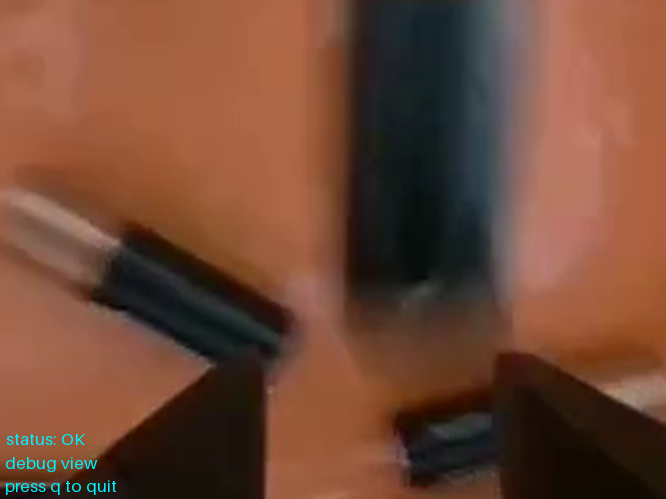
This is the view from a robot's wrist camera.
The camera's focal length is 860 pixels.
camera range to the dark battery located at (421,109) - 123 mm
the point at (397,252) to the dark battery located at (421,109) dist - 21 mm
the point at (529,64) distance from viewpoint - 130 mm
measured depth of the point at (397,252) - 128 mm
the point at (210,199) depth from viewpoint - 130 mm
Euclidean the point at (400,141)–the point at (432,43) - 14 mm
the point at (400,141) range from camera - 124 mm
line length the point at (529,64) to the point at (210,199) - 52 mm
